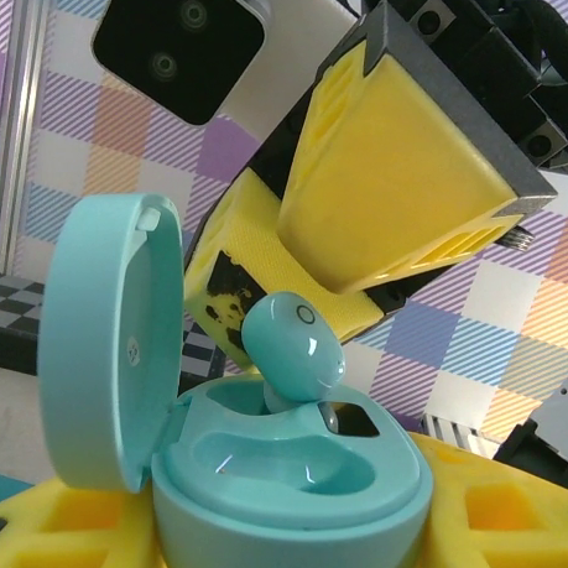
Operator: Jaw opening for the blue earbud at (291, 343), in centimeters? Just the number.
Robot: 1.5
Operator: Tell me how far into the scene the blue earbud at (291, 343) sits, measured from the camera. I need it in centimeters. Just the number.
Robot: 8.2
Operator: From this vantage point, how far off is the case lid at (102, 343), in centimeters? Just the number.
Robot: 5.2
